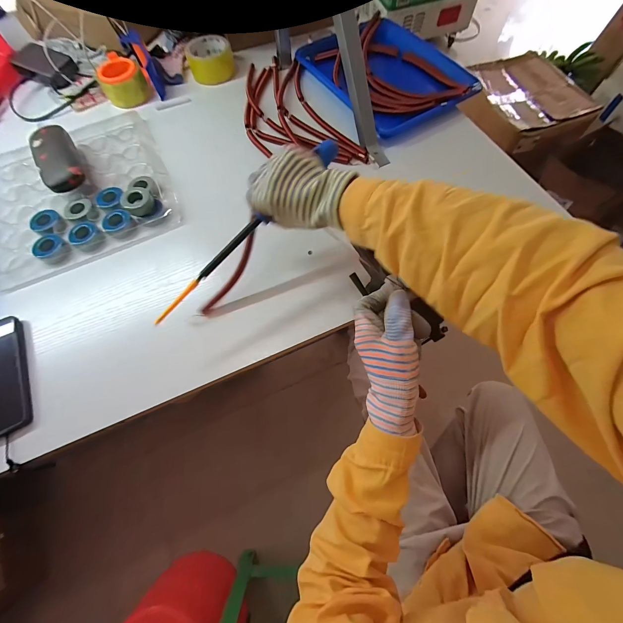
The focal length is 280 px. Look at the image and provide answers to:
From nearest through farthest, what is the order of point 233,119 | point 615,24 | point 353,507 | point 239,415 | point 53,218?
1. point 353,507
2. point 53,218
3. point 233,119
4. point 239,415
5. point 615,24

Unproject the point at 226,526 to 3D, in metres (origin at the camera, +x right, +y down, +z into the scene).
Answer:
(-0.332, 0.839, 1.098)

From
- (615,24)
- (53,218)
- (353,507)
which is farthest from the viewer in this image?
(615,24)

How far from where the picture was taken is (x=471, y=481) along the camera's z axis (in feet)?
1.797

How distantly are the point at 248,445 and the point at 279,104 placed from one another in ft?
3.788

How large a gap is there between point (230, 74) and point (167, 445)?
1110 millimetres

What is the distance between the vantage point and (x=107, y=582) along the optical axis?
0.951 m

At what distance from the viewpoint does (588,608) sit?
17.1cm

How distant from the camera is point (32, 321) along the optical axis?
417 mm

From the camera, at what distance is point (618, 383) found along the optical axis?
0.516ft

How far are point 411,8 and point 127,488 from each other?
8.725 ft

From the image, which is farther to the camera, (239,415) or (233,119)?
(239,415)

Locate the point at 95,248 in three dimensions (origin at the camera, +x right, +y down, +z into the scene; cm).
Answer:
(-35.7, -10.4, 46.6)

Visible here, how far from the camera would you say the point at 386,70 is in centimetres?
61.4

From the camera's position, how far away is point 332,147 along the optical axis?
13.49 inches

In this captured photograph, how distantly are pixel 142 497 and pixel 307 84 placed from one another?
131.6cm

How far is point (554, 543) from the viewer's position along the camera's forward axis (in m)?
0.423

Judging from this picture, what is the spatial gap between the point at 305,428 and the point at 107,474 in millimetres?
701

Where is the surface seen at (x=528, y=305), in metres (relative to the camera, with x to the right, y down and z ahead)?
(0.155, -0.004, 0.201)

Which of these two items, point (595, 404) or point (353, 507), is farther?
point (353, 507)

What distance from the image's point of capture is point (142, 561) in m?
0.986

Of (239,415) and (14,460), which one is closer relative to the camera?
(14,460)

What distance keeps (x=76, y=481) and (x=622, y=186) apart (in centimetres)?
216.6
